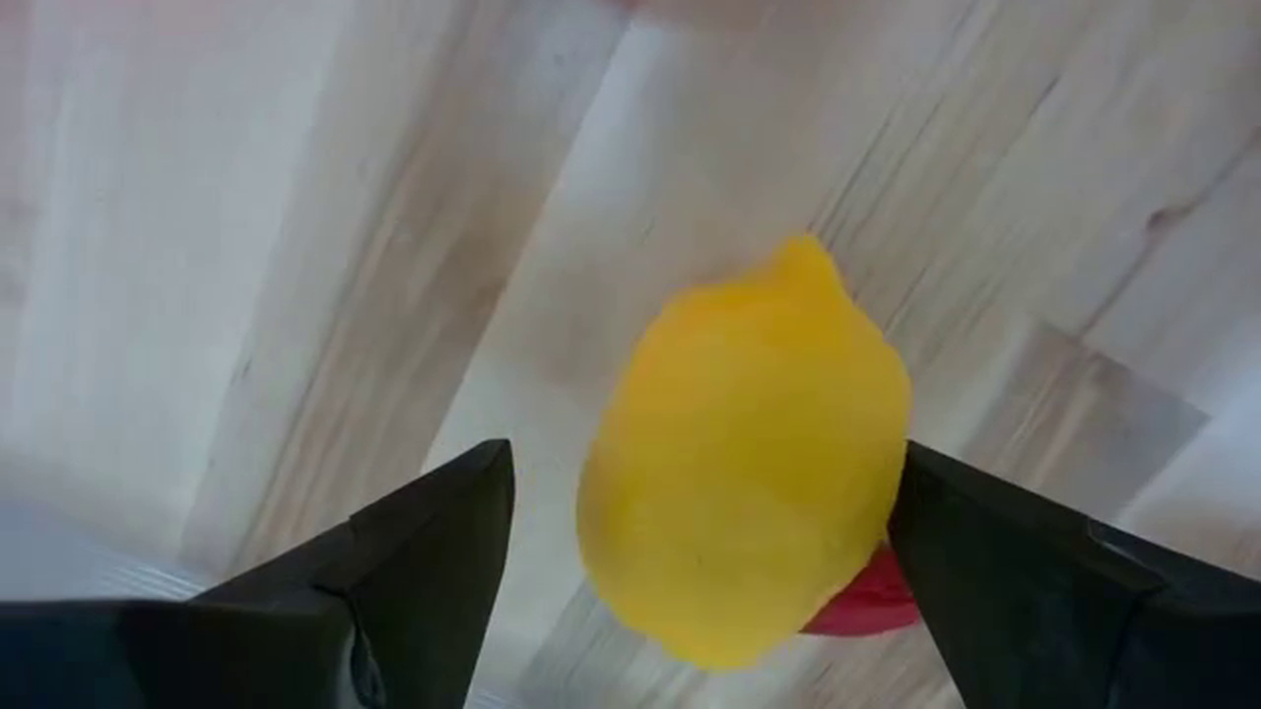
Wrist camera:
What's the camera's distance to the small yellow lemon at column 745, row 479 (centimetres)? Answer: That's 8.8 centimetres.
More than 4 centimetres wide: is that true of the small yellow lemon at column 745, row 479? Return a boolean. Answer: true
